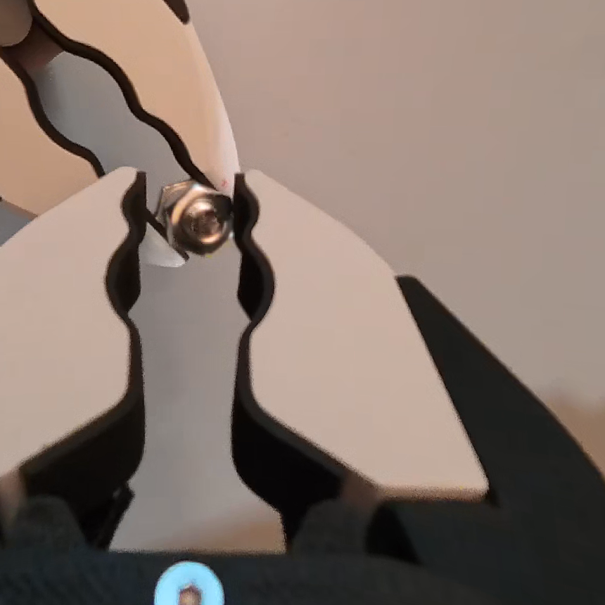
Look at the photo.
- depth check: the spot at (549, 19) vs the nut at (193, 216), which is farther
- The spot at (549, 19)
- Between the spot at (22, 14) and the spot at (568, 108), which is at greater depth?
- The spot at (568, 108)
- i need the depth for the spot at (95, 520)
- 250 millimetres
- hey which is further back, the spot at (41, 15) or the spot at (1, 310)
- The spot at (41, 15)
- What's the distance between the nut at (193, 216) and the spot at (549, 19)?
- 244 millimetres
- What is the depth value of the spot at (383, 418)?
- 78 millimetres
